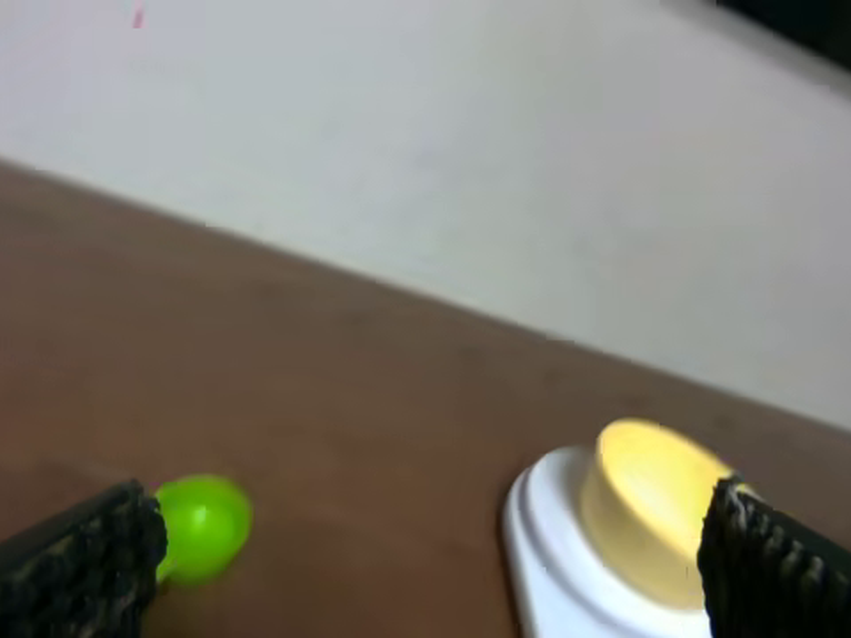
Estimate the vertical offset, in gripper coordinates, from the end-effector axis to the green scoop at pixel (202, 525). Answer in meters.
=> down: 0.144 metres
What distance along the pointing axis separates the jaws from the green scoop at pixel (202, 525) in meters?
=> approximately 0.139 metres
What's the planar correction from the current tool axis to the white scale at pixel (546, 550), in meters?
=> right: 0.064 metres; down: 0.193 metres
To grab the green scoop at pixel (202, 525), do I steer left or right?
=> left
